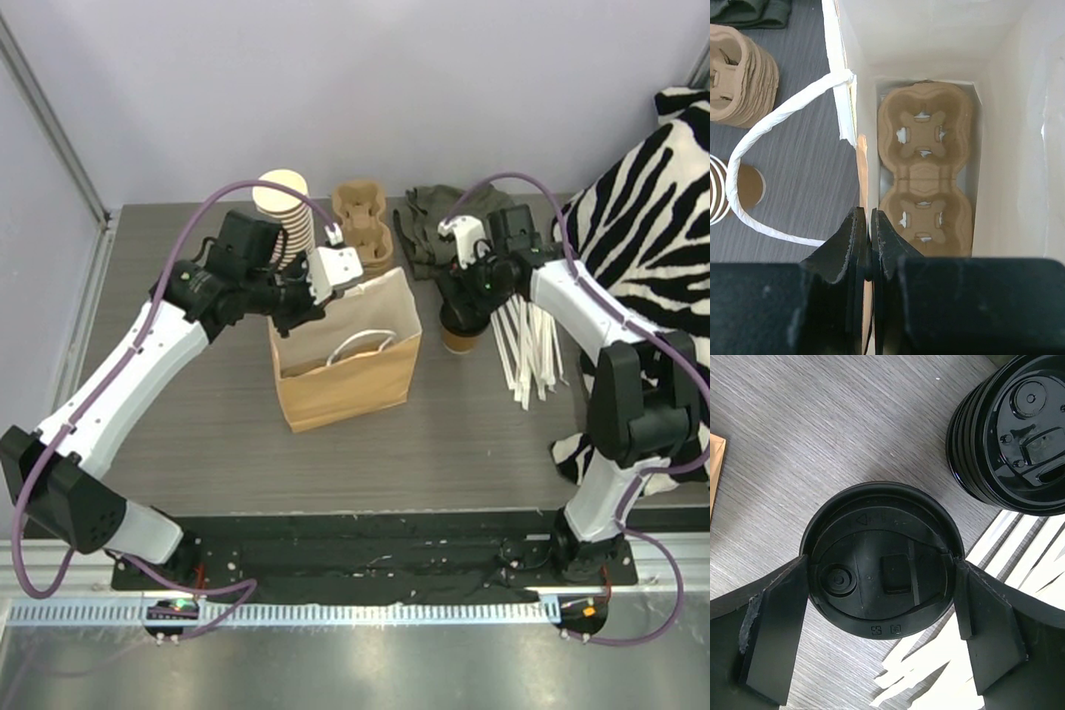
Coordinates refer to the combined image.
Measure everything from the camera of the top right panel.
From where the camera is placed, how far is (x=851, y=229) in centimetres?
11.0

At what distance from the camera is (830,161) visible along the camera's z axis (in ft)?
1.312

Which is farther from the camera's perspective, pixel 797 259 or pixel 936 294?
pixel 797 259

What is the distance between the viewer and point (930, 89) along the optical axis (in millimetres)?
289

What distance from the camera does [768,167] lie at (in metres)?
0.416

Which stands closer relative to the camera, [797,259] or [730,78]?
[730,78]

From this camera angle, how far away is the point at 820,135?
40.2 centimetres

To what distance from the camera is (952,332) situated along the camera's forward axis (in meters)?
0.030

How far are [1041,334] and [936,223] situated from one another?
0.288 metres

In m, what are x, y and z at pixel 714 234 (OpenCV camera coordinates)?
(-0.267, 0.087, 0.433)

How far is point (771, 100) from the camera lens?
14.37 inches

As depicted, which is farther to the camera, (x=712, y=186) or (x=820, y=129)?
(x=820, y=129)

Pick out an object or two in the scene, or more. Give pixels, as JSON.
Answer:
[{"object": "cardboard cup tray", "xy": [926, 169]}, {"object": "white cord handle", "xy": [751, 136]}]

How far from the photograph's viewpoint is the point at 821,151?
0.402 metres

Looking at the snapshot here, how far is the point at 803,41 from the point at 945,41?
24.9 centimetres

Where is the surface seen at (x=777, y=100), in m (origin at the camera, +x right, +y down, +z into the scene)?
(-0.159, -0.112, 0.412)

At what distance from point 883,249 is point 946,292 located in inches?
2.36

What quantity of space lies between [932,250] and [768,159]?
0.266m
